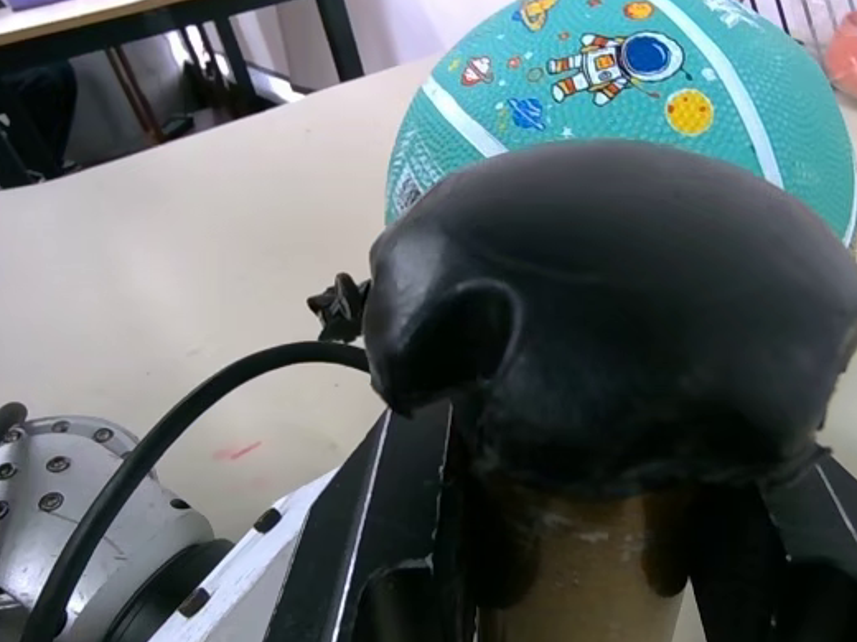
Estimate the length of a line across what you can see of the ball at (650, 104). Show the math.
Real size ≈ 13.3 cm
Edge pixels: (418, 92), (841, 114)
Size in the image = sqrt((841 - 418)^2 + (114 - 92)^2) = 424 px
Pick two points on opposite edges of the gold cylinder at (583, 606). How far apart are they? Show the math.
Real size ≈ 2.4 cm
Edge pixels: (482, 602), (678, 611)
Size in the image = sqrt((678 - 482)^2 + (611 - 602)^2) = 196 px
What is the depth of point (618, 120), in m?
0.17
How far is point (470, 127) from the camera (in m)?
0.18
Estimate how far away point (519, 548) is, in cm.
6.6
